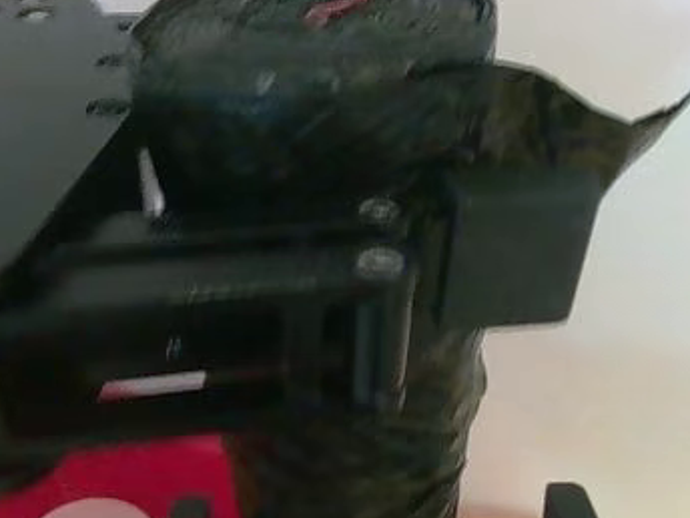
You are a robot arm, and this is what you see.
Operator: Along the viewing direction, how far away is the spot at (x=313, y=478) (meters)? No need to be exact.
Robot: The depth is 0.12 meters.
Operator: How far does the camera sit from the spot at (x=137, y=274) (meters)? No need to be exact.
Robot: Maybe 0.08 meters.
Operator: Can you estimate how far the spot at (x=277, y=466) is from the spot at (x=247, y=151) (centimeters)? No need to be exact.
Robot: They're about 5 centimeters apart.
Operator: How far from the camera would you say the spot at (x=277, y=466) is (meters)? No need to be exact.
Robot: Depth: 0.12 meters.
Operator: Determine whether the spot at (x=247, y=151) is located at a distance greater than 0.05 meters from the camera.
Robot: yes
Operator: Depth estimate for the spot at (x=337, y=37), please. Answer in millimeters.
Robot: 93 millimeters from the camera.
